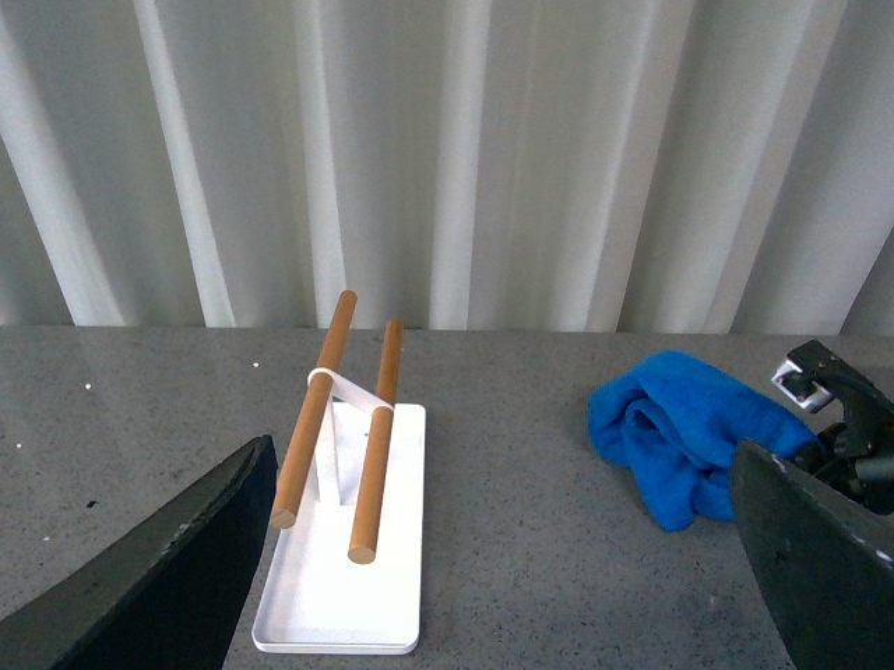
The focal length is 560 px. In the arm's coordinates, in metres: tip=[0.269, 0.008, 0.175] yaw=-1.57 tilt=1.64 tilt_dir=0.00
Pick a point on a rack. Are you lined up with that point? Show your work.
Rack: pixel (342, 607)
Going straight down, the gripper lands: below the image
Offset right in the image ≈ -0.071 m
Offset up in the image ≈ 0.179 m
Image right, in the arm's axes = (cos(yaw), sin(yaw)) = (cos(-1.57), sin(-1.57)) = (0.001, -1.000)
Image up, in the arm's axes = (-sin(yaw), cos(yaw)) = (1.000, 0.001)
Move = offset right × image right + offset up × image up = -0.071 × (0.001, -1.000) + 0.179 × (1.000, 0.001) = (0.179, 0.071) m
Target = tip + move = (0.269, 0.008) + (0.179, 0.071) = (0.448, 0.079) m
Distance to move = √(0.179² + 0.071²) = 0.193 m
Lined up (within 0.02 m)? 0.193 ≥ 0.02, so no
